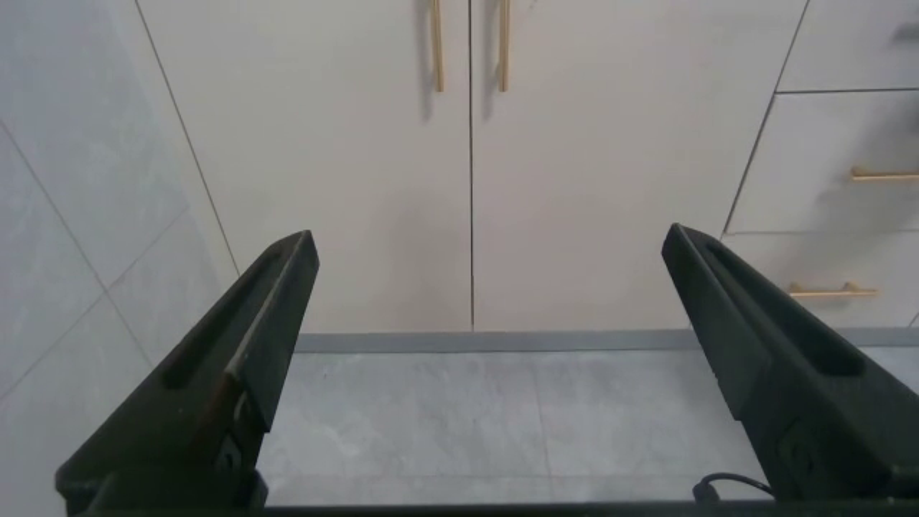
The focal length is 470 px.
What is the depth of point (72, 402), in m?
0.479
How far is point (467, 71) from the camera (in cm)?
56.5
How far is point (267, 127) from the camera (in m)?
0.611
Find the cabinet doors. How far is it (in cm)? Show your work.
Position in the image: (576, 158)
Endpoints: (473, 165), (745, 165)
Apparent size = 745 - 473 = 272 px
True size ≈ 37.8 cm
Depth = focal length · true size / apparent size = 470 · 37.8 / 272 = 65.3 cm
